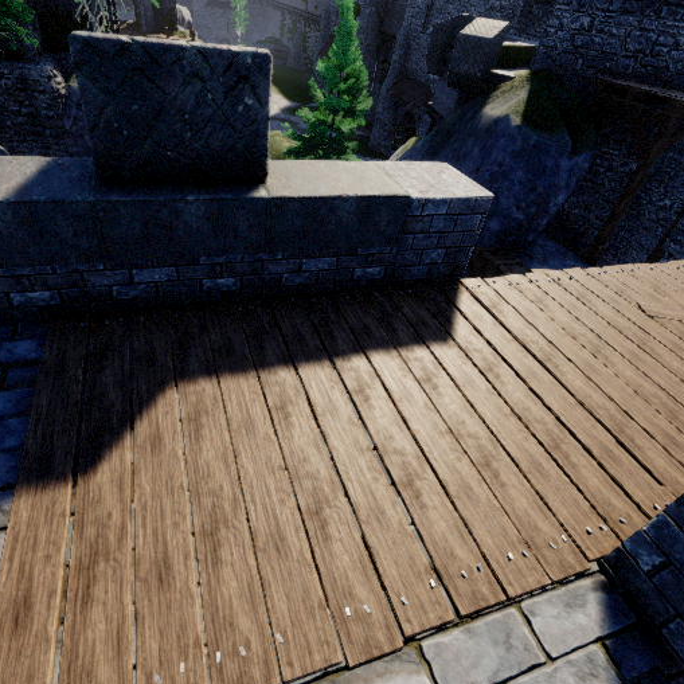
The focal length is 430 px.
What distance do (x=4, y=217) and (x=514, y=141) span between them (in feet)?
49.9

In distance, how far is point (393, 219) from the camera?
13.7 ft

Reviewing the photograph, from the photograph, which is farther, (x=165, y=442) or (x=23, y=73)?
(x=23, y=73)

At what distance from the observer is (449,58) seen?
62.9 feet

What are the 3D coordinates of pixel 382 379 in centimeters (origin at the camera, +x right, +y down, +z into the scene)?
(32, 31, 358)

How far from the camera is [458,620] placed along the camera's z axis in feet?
7.61

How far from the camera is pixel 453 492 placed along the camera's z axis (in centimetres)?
286

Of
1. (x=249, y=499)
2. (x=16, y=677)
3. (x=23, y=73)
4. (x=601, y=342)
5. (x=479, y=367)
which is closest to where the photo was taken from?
(x=16, y=677)

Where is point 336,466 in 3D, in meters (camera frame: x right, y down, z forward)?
(-0.04, 0.83, 2.87)

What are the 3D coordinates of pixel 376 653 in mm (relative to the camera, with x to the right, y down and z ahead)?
(164, 1515, 2093)

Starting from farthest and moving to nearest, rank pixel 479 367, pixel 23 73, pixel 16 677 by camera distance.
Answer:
1. pixel 23 73
2. pixel 479 367
3. pixel 16 677

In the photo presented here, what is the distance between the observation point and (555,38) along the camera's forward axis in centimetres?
1553

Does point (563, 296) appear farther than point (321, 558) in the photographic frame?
Yes

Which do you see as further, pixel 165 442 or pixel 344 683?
pixel 165 442

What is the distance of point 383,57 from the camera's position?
46763 mm

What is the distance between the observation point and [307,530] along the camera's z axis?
250 cm

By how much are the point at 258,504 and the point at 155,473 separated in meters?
0.68

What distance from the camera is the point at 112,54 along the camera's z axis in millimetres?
2824

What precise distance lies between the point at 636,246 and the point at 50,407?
66.1 ft

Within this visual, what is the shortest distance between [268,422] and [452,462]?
1323 mm

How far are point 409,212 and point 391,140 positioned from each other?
4057 cm

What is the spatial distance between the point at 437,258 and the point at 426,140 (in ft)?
52.1

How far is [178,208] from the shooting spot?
3361mm
